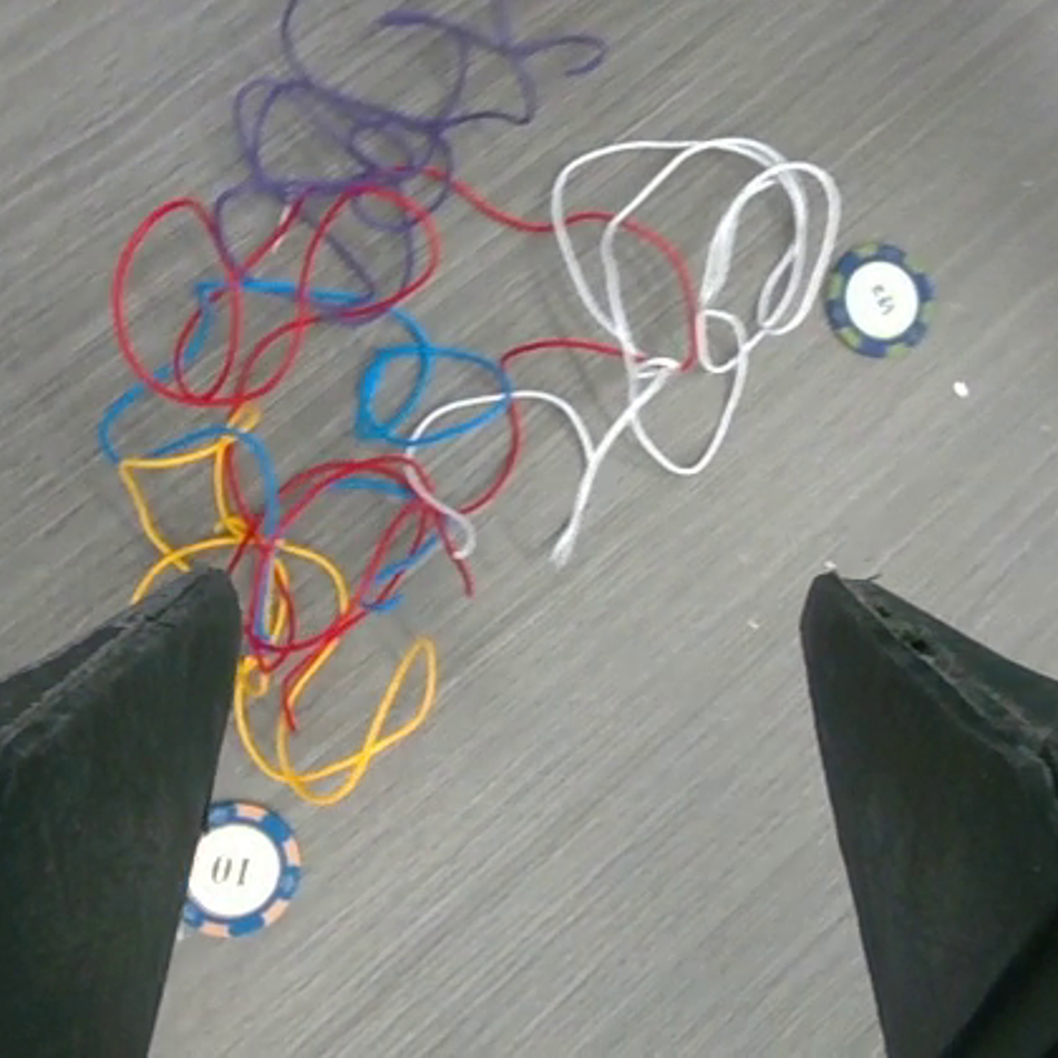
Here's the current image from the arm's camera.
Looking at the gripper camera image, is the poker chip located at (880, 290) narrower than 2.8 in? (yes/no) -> yes
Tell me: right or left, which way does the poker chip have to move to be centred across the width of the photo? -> left
